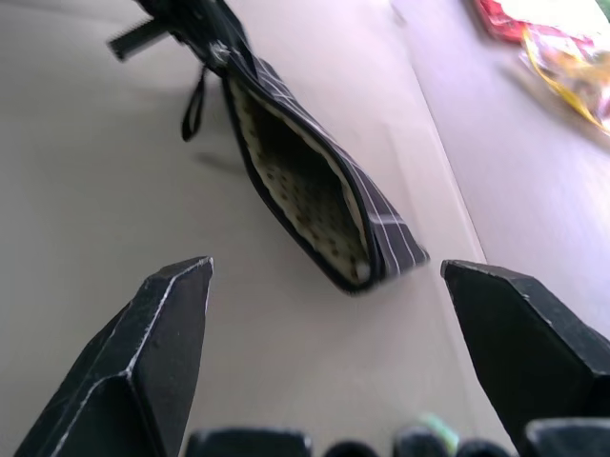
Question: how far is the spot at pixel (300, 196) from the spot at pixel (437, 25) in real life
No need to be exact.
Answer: 35 cm

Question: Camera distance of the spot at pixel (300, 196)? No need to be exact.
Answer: 23 cm

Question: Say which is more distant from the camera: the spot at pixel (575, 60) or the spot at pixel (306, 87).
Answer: the spot at pixel (575, 60)

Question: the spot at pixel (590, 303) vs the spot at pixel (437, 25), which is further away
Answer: the spot at pixel (437, 25)

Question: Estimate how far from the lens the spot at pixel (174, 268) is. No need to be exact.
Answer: 9 cm

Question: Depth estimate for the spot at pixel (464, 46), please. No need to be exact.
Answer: 44 cm

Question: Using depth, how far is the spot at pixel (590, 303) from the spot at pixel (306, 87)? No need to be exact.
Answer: 30 cm

